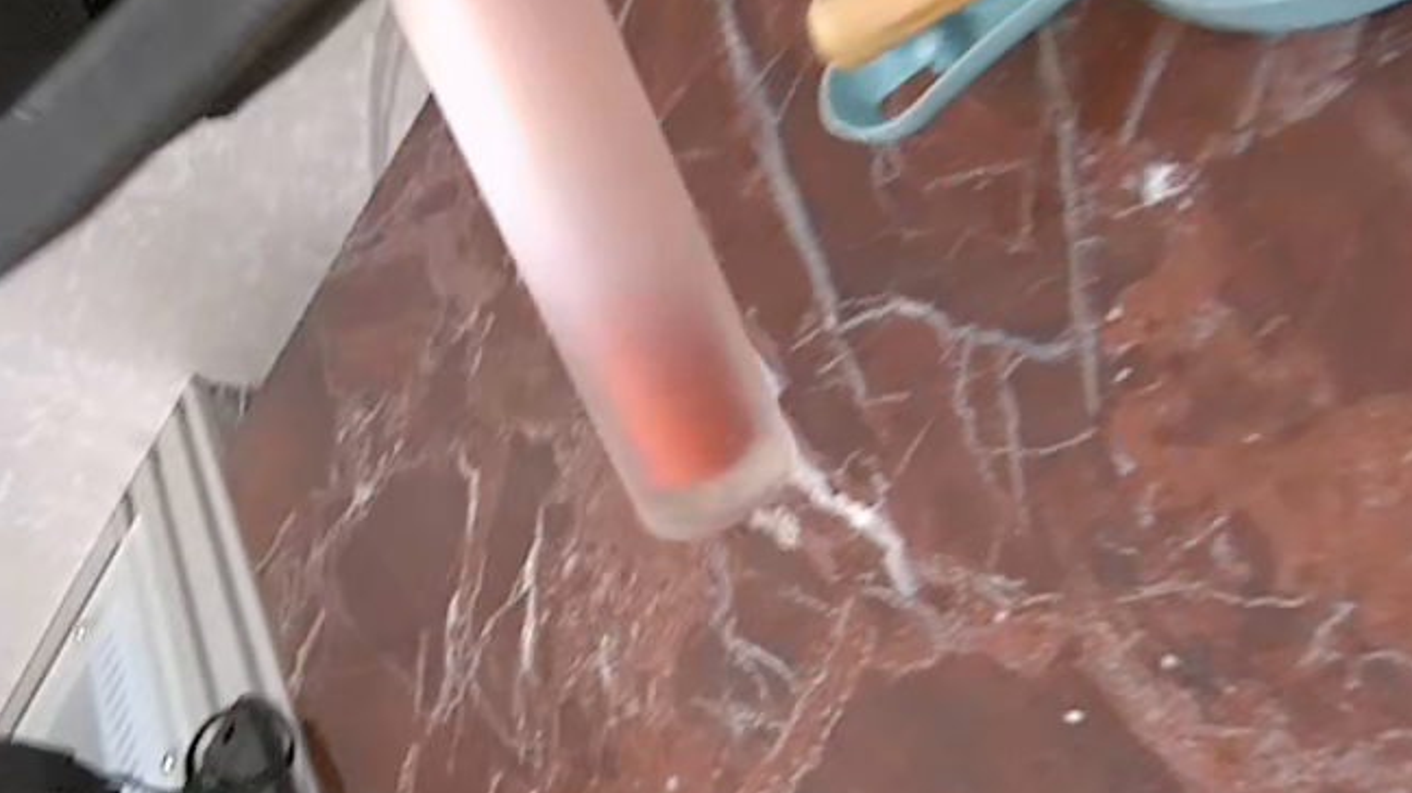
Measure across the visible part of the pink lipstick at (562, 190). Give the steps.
Actual size ≈ 1.8 cm
Endpoints: (493, 220), (667, 145)
Size in the image = √((667 - 493)² + (220 - 145)²) = 189 px
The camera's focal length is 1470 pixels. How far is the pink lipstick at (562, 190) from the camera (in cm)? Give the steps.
Depth = focal length · actual size / size in the image = 1470 · 1.8 / 189 = 14.0 cm
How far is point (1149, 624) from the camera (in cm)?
33.0
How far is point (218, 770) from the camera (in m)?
0.606
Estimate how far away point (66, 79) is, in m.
0.138
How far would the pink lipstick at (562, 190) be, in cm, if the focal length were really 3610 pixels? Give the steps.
Depth = focal length · actual size / size in the image = 3610 · 1.8 / 189 = 34.4 cm
